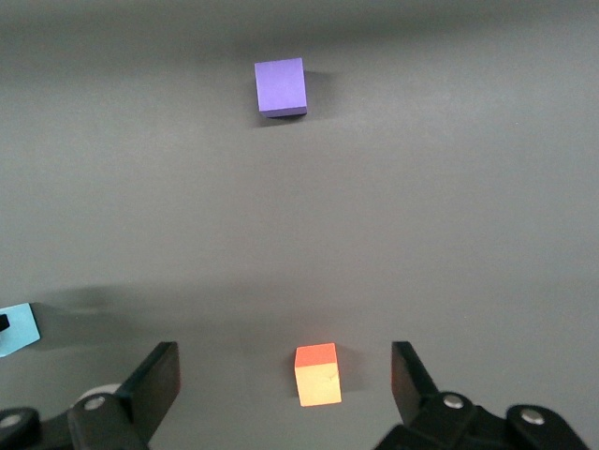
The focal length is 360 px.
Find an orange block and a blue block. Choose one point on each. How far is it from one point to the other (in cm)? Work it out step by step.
Orange block: at (316, 376), depth ≈ 51.4 cm
Blue block: at (16, 331), depth ≈ 54.1 cm
Gap in the image plane ≈ 45.5 cm
Depth gap = 54.1 - 51.4 = 2.7 cm
Total distance = sqrt(gap in the image plane^2 + depth gap^2) = sqrt(45.5^2 + 2.7^2) = 45.6 cm
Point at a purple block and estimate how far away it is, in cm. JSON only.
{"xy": [282, 87], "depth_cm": 45.4}
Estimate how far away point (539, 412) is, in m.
0.099
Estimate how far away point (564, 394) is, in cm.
56.1
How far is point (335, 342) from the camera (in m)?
0.565
